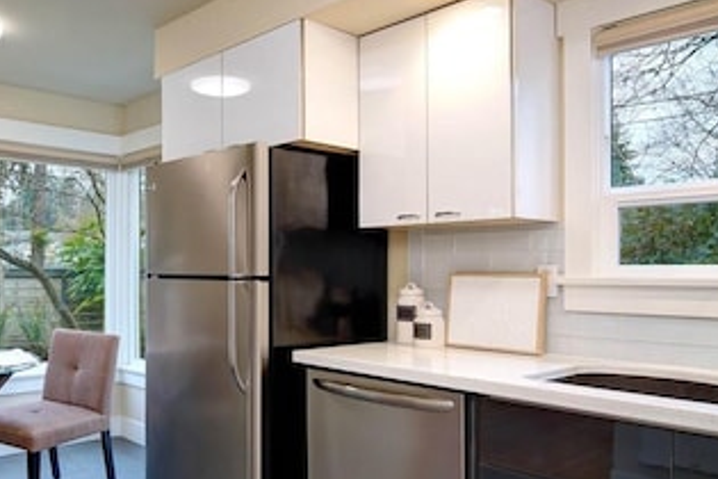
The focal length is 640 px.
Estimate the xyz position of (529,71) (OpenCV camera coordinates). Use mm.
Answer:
(557, -577, 2363)

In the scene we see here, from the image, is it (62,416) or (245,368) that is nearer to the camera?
(245,368)

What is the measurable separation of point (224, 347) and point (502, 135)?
1254mm

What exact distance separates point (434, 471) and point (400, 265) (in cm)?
107

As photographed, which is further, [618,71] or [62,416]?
[62,416]

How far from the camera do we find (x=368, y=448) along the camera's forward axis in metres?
2.16

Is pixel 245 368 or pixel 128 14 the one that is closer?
pixel 245 368

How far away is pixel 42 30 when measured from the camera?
9.81 ft

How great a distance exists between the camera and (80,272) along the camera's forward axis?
4.36 metres

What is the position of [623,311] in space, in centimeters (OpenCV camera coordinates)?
(85, 24, 234)

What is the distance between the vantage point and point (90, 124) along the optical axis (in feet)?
14.0

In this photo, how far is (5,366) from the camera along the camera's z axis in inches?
110

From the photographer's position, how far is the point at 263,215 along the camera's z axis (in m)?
2.35

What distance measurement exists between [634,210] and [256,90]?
1.46 meters

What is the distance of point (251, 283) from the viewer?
2.33m

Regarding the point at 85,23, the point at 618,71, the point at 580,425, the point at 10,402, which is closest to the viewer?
the point at 580,425

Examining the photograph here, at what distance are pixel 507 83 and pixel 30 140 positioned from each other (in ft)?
10.2

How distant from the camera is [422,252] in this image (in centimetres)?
284

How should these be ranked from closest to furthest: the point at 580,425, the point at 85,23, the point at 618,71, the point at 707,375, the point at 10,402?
the point at 580,425, the point at 707,375, the point at 618,71, the point at 85,23, the point at 10,402

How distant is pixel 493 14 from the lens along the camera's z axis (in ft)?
7.59

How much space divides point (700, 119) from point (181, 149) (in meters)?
2.01

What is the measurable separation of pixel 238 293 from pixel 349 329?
0.55 metres

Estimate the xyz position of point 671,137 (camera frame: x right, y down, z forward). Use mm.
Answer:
(1013, -341, 2405)
